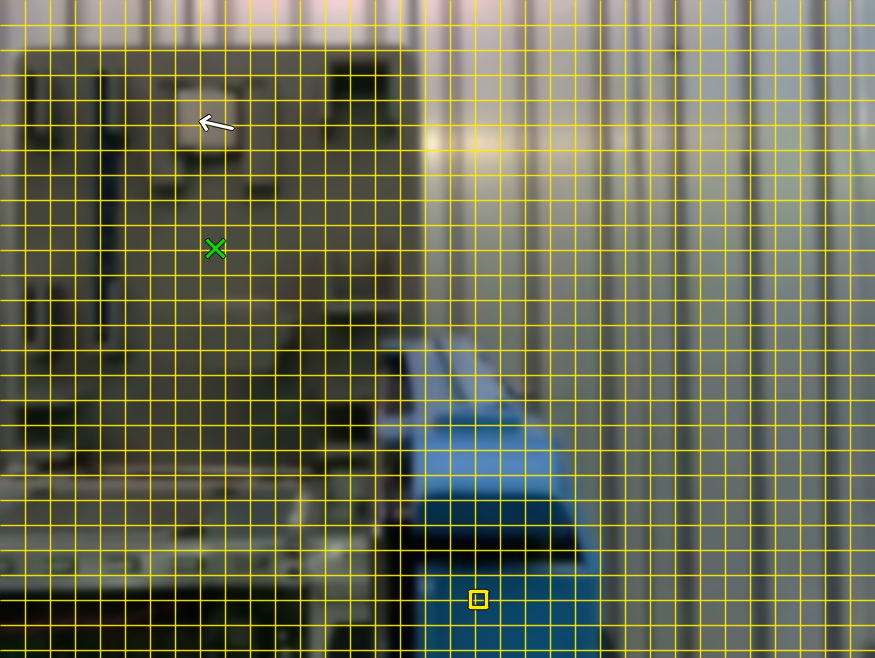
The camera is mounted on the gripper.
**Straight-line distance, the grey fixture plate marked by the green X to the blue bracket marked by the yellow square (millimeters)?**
Estimated: 423 millimetres.

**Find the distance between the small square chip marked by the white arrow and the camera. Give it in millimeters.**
It's about 507 millimetres away.

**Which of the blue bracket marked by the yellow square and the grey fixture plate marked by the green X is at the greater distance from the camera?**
Looks like the grey fixture plate.

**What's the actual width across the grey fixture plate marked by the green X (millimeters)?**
Close to 210 millimetres.

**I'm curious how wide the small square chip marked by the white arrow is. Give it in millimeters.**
33 millimetres wide.

